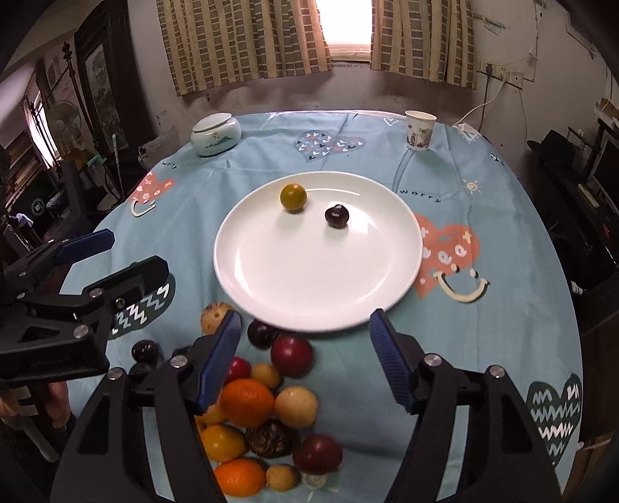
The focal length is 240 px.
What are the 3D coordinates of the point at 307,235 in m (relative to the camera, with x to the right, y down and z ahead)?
(0.001, -0.023, 0.318)

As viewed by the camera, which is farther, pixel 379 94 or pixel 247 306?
pixel 379 94

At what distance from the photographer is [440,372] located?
0.065m

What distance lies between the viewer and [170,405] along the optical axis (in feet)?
0.166

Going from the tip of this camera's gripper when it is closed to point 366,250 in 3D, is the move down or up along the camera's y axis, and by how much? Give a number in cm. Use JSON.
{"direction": "up", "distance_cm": 3.9}

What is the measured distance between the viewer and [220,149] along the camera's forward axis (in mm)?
533

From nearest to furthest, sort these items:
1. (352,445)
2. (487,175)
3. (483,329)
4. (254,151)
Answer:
(352,445) < (483,329) < (487,175) < (254,151)

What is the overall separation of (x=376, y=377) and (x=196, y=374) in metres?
0.186

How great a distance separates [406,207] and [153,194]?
20.61 inches

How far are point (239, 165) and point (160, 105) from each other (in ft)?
4.476

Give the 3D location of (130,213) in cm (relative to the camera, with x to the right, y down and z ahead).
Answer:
(-38.4, -8.6, 41.2)

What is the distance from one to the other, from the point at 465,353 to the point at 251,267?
27.3 centimetres

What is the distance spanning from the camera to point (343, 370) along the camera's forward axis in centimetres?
21.0

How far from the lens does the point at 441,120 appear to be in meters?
0.900

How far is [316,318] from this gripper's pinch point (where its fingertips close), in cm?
11.4

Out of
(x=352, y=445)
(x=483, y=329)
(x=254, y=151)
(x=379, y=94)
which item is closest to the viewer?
(x=352, y=445)

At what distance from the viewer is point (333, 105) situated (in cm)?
102.4

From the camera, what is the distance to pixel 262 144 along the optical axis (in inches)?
21.23

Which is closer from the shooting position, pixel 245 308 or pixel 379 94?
pixel 245 308

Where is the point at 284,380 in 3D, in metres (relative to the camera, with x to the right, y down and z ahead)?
(-0.022, 0.124, 0.208)

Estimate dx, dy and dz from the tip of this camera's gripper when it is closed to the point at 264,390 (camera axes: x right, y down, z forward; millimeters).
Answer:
(-36, 78, 44)

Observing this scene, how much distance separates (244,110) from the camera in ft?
3.735

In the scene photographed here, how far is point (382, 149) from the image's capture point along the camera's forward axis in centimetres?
46.8

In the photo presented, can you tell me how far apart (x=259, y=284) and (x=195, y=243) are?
142 mm

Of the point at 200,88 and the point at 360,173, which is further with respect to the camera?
the point at 200,88

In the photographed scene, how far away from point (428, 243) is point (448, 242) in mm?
34

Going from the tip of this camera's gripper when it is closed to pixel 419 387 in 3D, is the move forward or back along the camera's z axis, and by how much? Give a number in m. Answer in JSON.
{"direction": "back", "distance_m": 0.065}
